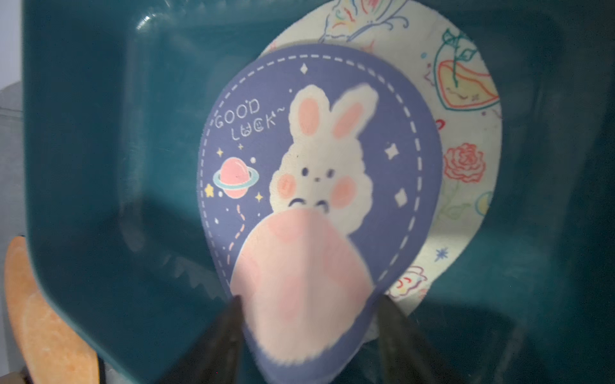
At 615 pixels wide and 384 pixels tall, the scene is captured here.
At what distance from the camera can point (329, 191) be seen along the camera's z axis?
118mm

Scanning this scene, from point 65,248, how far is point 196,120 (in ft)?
0.481

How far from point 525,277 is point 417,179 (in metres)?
0.069

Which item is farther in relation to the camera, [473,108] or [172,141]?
[172,141]

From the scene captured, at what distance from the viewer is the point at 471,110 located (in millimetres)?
109

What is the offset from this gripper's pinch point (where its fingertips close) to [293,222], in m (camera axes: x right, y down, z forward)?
(-0.008, -0.033, 0.022)

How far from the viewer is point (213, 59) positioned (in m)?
0.170

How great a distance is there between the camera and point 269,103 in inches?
5.16

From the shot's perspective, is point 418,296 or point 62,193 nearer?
point 418,296

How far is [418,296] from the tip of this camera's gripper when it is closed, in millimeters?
71

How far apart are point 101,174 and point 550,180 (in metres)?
0.318

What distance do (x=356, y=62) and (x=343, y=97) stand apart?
0.056 feet

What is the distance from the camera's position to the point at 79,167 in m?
0.185

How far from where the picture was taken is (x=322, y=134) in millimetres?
120

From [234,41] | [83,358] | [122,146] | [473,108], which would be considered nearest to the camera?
[473,108]

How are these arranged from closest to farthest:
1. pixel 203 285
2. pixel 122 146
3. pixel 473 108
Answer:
pixel 473 108 < pixel 203 285 < pixel 122 146

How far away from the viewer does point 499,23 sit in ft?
0.337

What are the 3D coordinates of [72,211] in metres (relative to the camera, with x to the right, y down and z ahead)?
(-0.201, 0.018, 0.183)

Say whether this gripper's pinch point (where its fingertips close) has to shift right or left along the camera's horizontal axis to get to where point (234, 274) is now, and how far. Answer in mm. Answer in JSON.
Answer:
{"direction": "left", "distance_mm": 43}

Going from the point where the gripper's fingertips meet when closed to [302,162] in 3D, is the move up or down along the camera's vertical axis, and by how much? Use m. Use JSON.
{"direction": "up", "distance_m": 0.065}

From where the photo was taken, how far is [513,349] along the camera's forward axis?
109 mm

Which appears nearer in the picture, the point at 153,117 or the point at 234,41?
the point at 234,41

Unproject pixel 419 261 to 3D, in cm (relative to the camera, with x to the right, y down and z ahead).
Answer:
(6.4, 3.9, 12.2)

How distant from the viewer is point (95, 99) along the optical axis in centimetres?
18.8

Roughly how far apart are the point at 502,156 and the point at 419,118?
0.044 metres

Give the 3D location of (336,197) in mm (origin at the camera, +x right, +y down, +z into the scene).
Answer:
(16, 4, 117)

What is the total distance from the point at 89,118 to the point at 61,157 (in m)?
0.037
